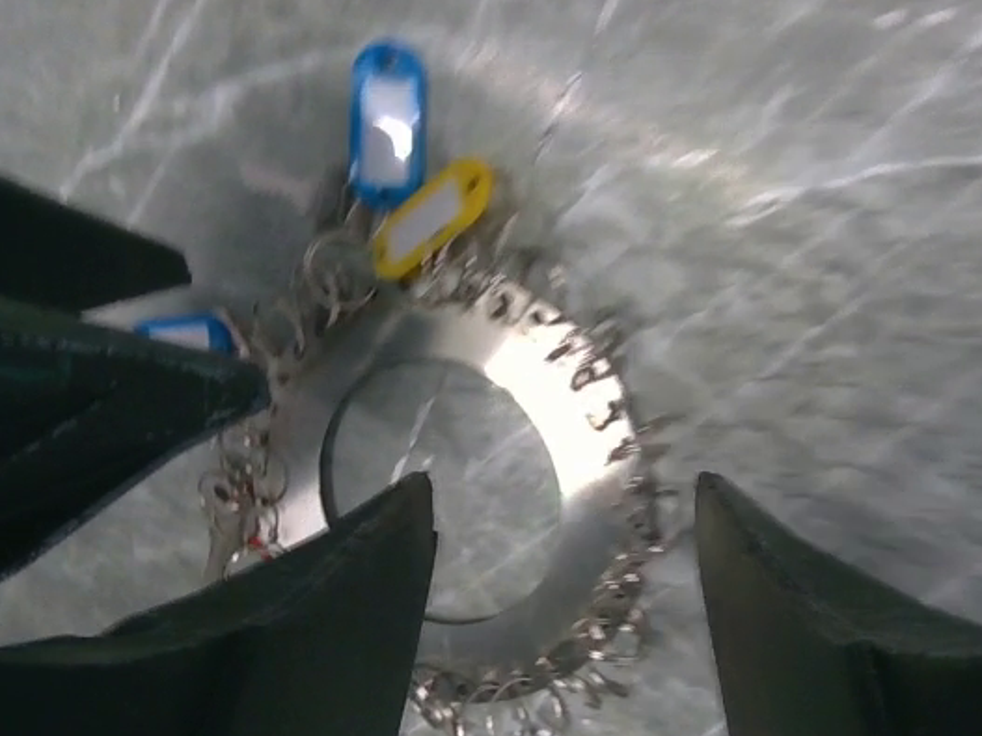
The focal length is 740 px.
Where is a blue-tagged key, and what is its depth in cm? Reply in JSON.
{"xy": [390, 86], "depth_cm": 21.8}
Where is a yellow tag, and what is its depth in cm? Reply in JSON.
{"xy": [451, 202], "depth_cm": 21.1}
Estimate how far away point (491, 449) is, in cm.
22.8
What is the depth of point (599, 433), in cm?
21.5
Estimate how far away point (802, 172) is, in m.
0.189
